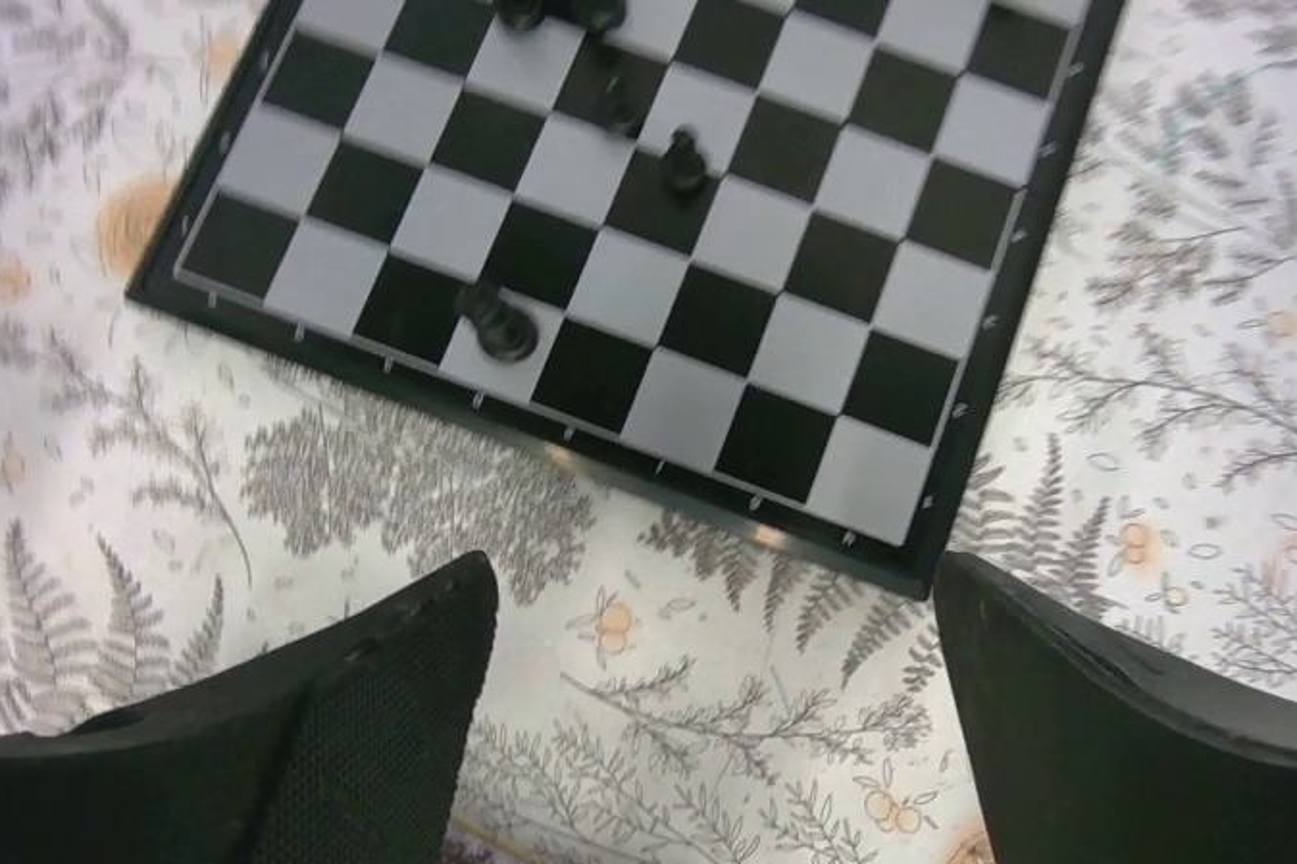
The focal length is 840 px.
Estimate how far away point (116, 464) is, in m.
0.282
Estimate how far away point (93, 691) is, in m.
0.272
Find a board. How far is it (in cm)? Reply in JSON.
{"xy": [762, 370], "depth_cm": 27.2}
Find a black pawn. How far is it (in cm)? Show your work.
Pixel: (507, 328)
Opposite edges: (474, 284), (523, 358)
Size in the image = sqrt((523 - 474)^2 + (358 - 284)^2) = 89 px
Physical size: about 2.8 cm
Depth = focal length * physical size / size in the image = 840 * 2.8 / 89 = 26.4 cm
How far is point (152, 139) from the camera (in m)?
0.297
